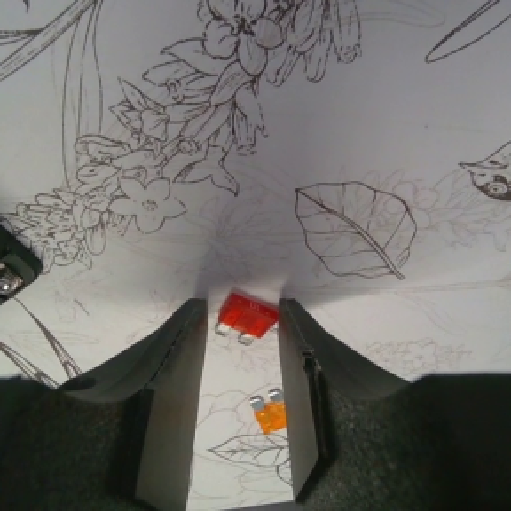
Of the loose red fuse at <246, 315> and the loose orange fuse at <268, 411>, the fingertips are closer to the loose red fuse.
